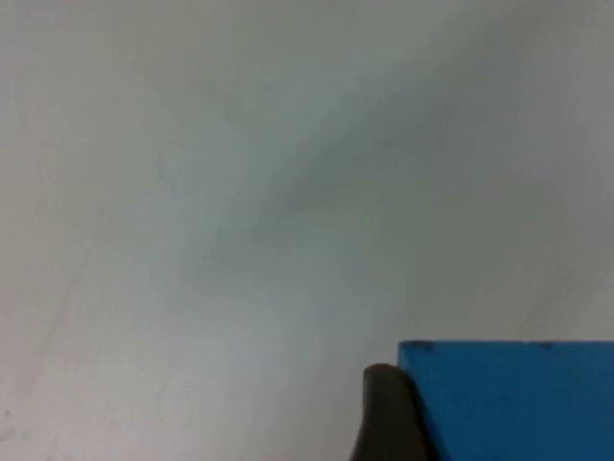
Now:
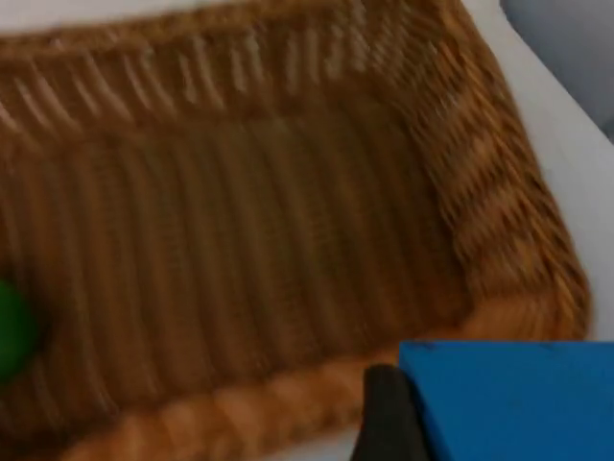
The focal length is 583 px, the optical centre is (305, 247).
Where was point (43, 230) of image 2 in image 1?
out of view
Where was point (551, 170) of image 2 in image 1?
out of view
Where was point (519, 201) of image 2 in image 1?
out of view
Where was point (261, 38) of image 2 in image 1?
out of view
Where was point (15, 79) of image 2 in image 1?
out of view
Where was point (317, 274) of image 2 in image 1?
out of view
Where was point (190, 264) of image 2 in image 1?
out of view
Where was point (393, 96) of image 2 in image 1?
out of view
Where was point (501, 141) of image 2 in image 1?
out of view
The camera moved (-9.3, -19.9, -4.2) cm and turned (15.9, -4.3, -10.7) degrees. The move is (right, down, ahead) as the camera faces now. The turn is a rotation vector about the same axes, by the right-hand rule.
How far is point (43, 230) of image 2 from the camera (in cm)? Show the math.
Same point in image 1: out of view, so can't triangulate
Depth by eye: about 28.9 cm
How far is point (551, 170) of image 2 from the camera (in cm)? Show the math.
Same point in image 1: out of view, so can't triangulate
Depth by eye: about 33.9 cm
